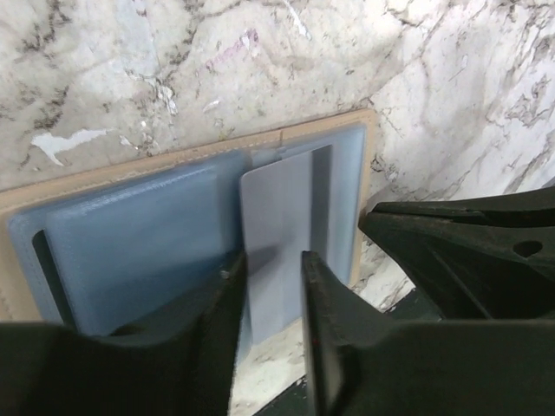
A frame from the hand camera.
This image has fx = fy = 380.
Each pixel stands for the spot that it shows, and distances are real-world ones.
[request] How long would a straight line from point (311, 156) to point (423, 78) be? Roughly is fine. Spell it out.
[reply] nine centimetres
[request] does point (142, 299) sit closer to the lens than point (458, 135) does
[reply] yes
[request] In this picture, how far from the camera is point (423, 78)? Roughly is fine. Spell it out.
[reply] twenty centimetres
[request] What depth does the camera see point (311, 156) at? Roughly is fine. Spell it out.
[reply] sixteen centimetres
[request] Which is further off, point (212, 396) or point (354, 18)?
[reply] point (354, 18)
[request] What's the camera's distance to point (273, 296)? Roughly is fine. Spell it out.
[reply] seventeen centimetres
